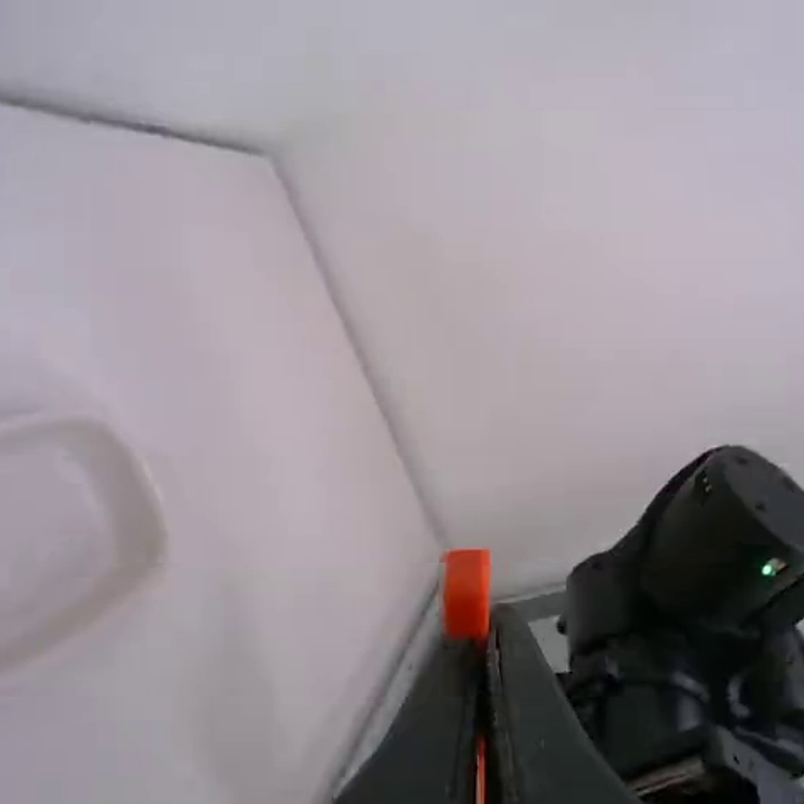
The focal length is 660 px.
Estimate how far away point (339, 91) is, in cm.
86.2
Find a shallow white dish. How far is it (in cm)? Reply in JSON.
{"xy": [47, 528], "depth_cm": 44.9}
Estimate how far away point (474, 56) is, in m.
0.87
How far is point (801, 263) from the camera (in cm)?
84.6
